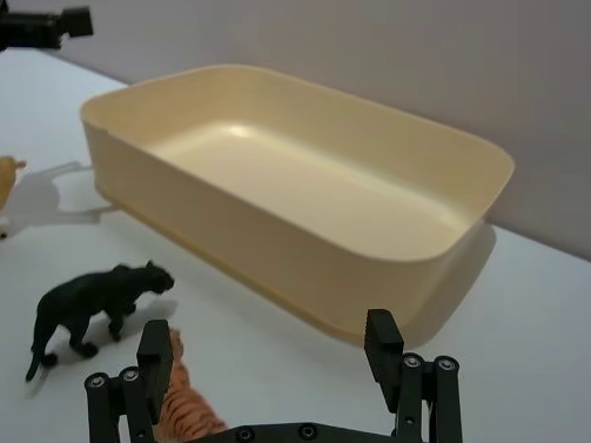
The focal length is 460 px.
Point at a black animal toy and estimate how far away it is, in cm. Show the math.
Position in the image: (111, 292)
Opposite edges: (32, 340), (170, 277)
Size in pixels = √((170 − 32)² + (340 − 277)²) = 152 px
Physical size ≈ 9.1 cm
Distance from the camera = focal length × physical size / size in pixels = 460 × 9.1 / 152 = 27.5 cm
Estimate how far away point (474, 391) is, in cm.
30.2
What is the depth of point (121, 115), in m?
0.484
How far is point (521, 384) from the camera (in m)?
0.310
